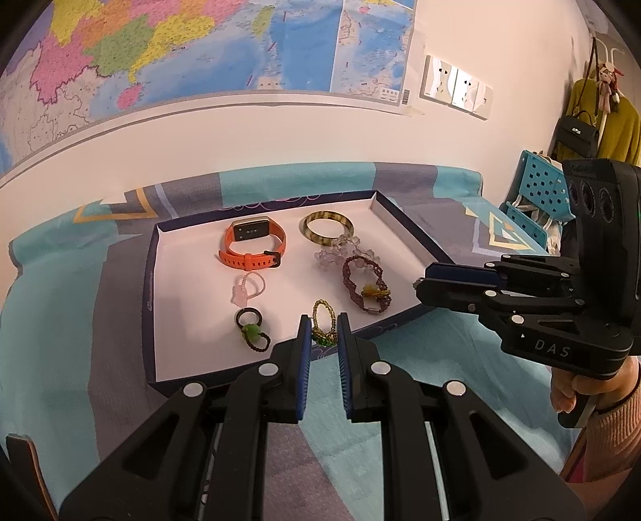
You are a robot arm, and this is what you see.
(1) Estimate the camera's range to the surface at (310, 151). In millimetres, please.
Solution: 350 mm
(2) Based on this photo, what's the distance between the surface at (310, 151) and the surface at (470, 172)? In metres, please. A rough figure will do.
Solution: 0.44 m
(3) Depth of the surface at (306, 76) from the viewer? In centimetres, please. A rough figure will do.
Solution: 27 cm
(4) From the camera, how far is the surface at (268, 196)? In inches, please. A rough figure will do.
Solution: 14 in
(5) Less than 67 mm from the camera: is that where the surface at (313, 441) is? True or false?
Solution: False
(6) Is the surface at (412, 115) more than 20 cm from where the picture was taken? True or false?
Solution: True
